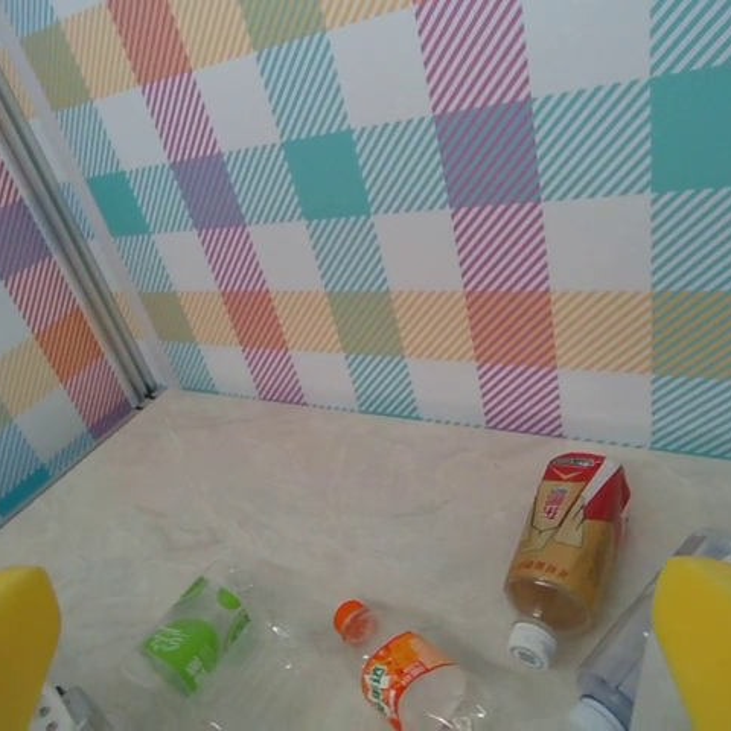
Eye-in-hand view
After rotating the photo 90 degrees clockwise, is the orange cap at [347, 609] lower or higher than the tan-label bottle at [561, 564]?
higher
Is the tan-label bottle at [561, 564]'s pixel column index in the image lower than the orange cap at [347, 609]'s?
no
